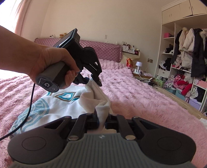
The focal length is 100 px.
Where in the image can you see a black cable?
(30, 103)

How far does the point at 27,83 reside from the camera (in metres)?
0.402

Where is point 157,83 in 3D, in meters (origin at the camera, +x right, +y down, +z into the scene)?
(0.837, -0.051, 1.296)

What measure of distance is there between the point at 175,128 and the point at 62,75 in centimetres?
34.1

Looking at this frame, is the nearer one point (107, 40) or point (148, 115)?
point (148, 115)

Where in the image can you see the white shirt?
[51,104]

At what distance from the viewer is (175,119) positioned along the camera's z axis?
0.264 meters

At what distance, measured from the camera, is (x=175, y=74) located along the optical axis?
1855 millimetres

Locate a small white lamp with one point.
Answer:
(138,64)

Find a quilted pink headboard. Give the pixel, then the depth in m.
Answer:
[103, 50], 1.892 m

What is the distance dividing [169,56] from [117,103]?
104.46 inches

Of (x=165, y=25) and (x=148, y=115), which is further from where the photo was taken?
(x=165, y=25)

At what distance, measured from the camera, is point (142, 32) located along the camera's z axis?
2049 mm

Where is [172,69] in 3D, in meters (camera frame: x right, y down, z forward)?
(1.719, -0.431, 1.878)

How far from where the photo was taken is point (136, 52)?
2.038 meters

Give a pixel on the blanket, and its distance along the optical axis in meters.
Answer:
(142,98), 0.451 meters

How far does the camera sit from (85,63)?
224 mm

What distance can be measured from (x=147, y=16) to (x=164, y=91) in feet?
7.269

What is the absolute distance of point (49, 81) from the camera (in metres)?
0.133

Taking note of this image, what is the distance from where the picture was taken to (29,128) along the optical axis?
0.160 metres

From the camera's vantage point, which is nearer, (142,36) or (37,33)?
(37,33)

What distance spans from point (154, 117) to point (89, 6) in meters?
2.580
